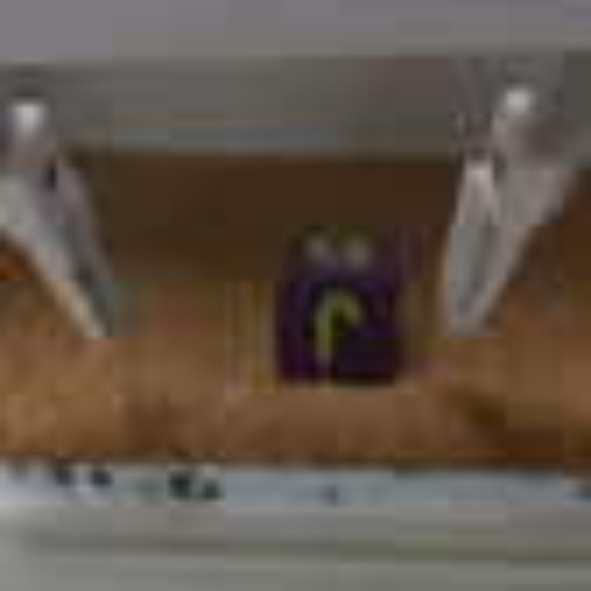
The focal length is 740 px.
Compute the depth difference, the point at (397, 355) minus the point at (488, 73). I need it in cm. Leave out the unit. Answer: -21.5
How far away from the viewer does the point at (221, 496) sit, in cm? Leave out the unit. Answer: 18.7
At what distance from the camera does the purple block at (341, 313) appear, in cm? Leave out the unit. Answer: 20.7
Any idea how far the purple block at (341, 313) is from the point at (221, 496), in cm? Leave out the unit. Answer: 5.9
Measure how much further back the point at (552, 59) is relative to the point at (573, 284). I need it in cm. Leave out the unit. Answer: 16.3
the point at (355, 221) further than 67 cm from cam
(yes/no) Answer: no
